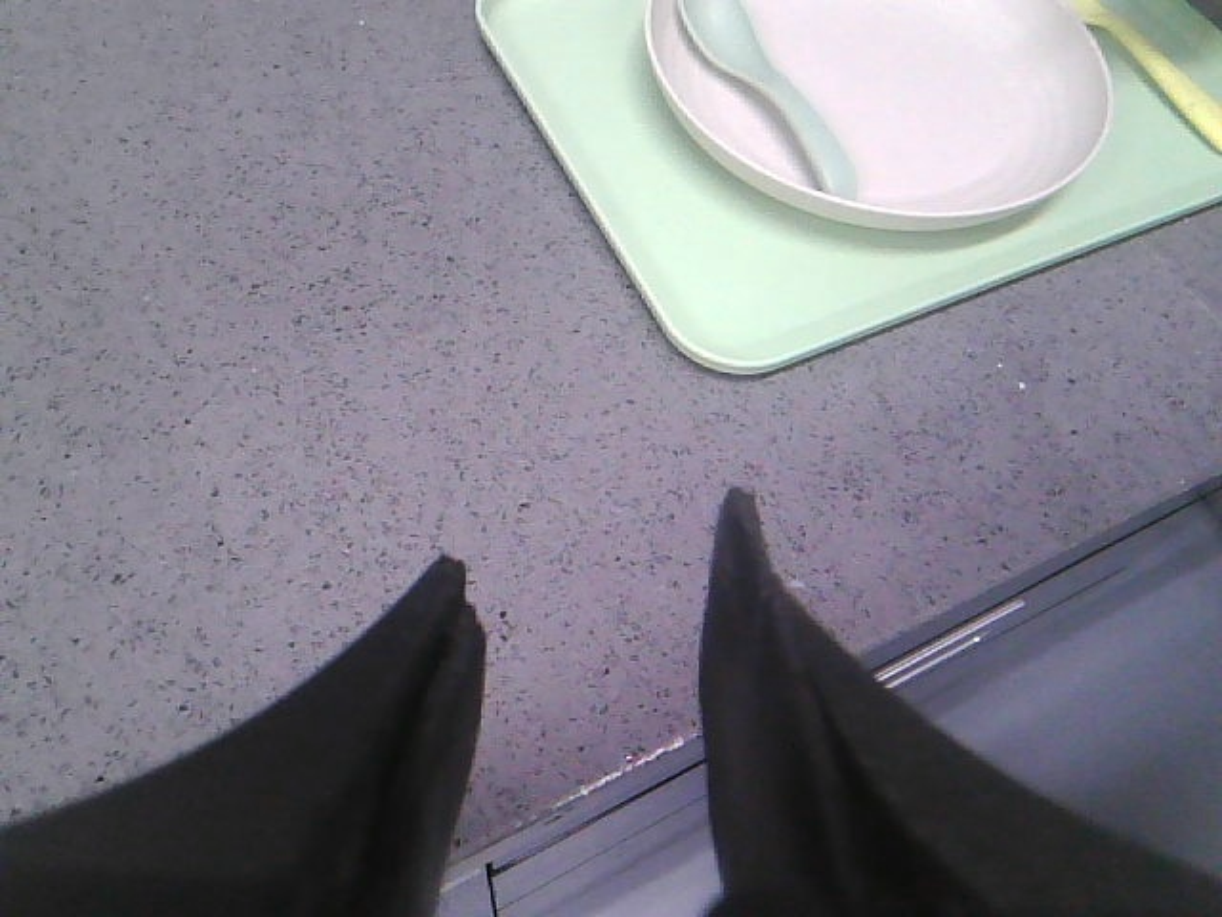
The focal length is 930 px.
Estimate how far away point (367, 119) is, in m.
0.44
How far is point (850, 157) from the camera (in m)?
0.45
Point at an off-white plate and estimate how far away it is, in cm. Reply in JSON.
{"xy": [965, 106], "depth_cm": 47.6}
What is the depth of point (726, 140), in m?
0.45
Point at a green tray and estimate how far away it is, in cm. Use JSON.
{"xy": [757, 285], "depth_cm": 40.3}
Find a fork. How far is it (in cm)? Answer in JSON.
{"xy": [1194, 104], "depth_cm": 48.6}
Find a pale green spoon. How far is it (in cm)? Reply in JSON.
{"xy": [715, 33], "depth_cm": 48.5}
